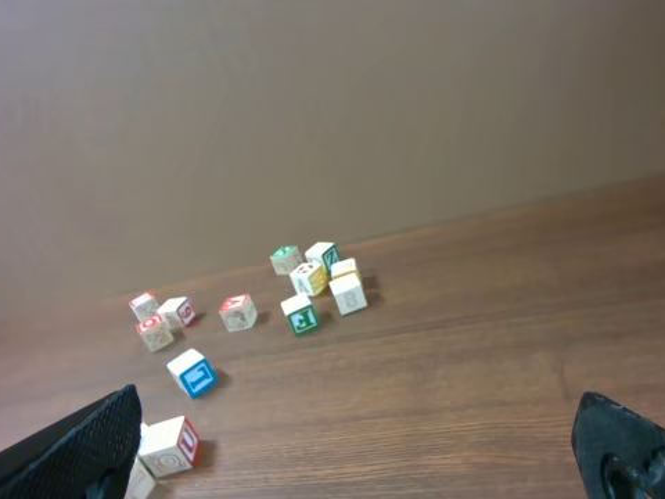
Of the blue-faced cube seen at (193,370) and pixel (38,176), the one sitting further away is pixel (38,176).
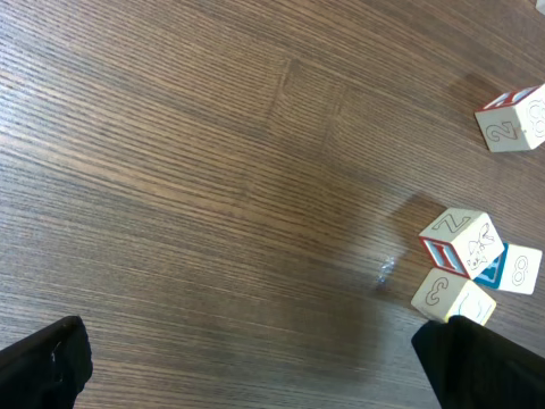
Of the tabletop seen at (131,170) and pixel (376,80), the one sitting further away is pixel (376,80).
